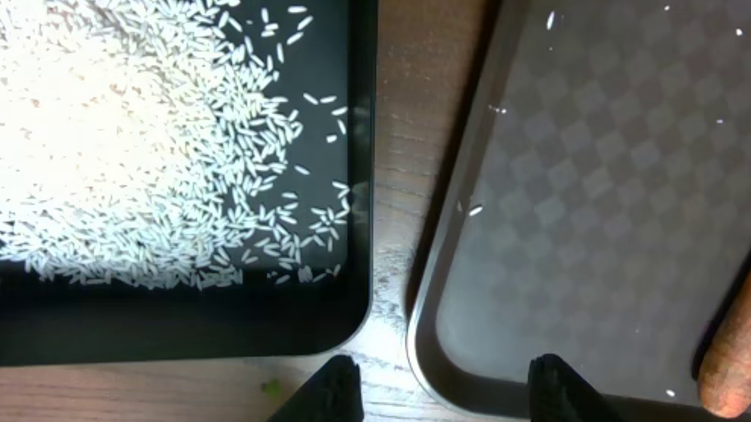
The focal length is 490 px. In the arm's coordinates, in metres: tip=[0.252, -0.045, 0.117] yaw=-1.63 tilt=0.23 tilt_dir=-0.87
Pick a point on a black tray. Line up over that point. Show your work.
Black tray: pixel (28, 321)
Going straight down, the gripper lands at: (389, 196)
Offset right in the picture ≈ -0.144 m
Offset up in the picture ≈ -0.042 m
Picture right, in the arm's axes = (cos(yaw), sin(yaw)) = (cos(-1.63), sin(-1.63)) = (-0.059, -0.998)
Picture up, in the arm's axes = (-sin(yaw), cos(yaw)) = (0.998, -0.059)
Move = offset right * picture right + offset up * picture up = -0.144 * (-0.059, -0.998) + (-0.042) * (0.998, -0.059) = (-0.033, 0.146) m
Target = tip + move = (0.252, -0.045) + (-0.033, 0.146) = (0.219, 0.101) m
Distance to move = sqrt((-0.033)^2 + 0.146^2) = 0.150 m
Lined up to begin with (within 0.02 m)? 0.150 >= 0.02, so no
